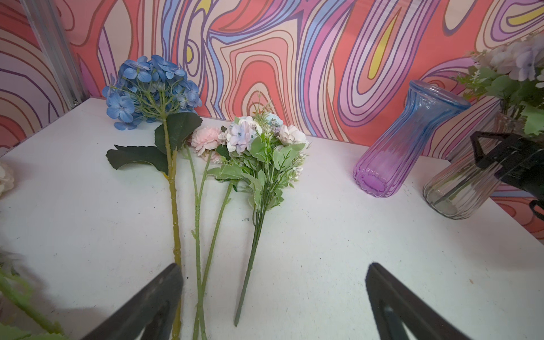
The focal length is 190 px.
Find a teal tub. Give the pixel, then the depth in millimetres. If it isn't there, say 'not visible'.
not visible
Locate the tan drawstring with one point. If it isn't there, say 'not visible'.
not visible
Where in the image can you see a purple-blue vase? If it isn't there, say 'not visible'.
(397, 147)
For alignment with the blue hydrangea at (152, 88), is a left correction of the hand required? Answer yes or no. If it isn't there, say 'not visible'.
yes
